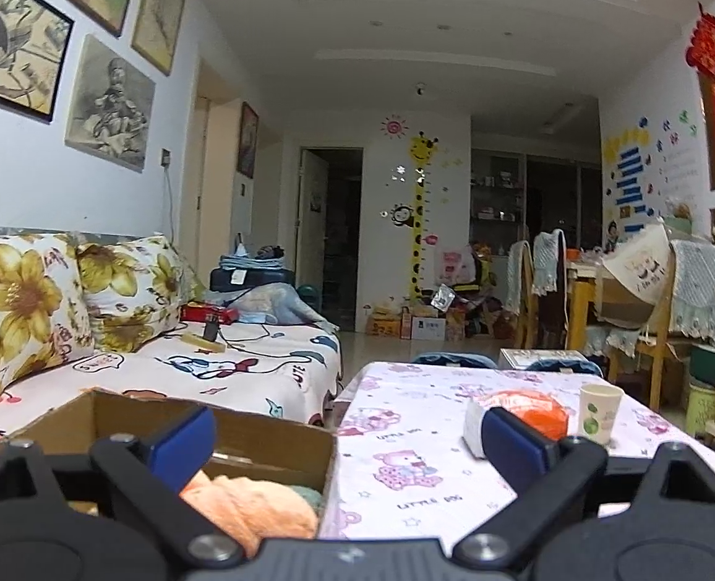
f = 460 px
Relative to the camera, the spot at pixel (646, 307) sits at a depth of 1.82 metres.
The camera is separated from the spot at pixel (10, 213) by 1.07 metres.
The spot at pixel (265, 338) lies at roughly 1.65 metres from the camera.
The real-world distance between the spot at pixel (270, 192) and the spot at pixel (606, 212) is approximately 2.83 metres.
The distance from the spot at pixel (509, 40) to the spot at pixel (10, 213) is 2.93 metres.
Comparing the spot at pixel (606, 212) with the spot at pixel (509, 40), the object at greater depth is the spot at pixel (606, 212).
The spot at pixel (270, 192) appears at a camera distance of 4.03 metres.
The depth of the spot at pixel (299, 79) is 3.50 metres.
